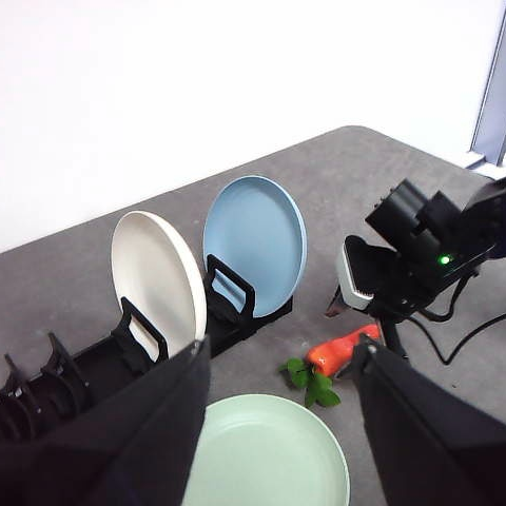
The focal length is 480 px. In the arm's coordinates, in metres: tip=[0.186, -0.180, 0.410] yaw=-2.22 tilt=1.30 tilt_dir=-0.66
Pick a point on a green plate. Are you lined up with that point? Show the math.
Green plate: pixel (270, 459)
Spot straight below the gripper: below the image
Offset right in the image ≈ -0.013 m
Offset up in the image ≈ 0.205 m
Image right, in the arm's axes = (cos(yaw), sin(yaw)) = (cos(-2.22), sin(-2.22)) = (-0.605, -0.797)
Image up, in the arm's axes = (-sin(yaw), cos(yaw)) = (0.797, -0.605)
Move = offset right × image right + offset up × image up = -0.013 × (-0.605, -0.797) + 0.205 × (0.797, -0.605) = (0.171, -0.114) m
Goal = tip + move = (0.186, -0.180) + (0.171, -0.114) = (0.357, -0.294) m
Length of the move = √(0.171² + (-0.114)²) = 0.206 m
Lined up (within 0.02 m)? 0.206 ≥ 0.02, so no
